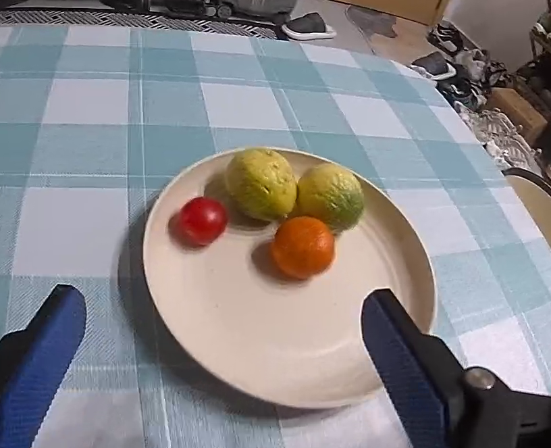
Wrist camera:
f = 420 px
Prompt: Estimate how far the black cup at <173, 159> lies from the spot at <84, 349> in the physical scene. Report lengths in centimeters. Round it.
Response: black cup not found

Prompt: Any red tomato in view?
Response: yes

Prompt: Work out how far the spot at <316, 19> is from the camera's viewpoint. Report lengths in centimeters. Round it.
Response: 169

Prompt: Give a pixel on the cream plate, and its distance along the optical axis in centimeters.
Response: <302, 351>, 27 cm

